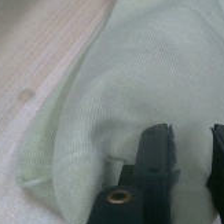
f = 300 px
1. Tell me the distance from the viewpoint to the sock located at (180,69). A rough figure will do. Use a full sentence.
Seen from the camera, the sock located at (180,69) lies at a depth of 112 millimeters.
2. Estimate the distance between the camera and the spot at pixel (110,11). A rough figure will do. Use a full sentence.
The camera sees the spot at pixel (110,11) at a depth of 145 millimeters.
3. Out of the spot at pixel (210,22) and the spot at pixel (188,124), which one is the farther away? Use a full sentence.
Of the spot at pixel (210,22) and the spot at pixel (188,124), the more distant from the viewpoint is the spot at pixel (210,22).
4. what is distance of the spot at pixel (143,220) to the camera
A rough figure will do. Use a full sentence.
Measured from the camera, the spot at pixel (143,220) is 60 millimeters away.
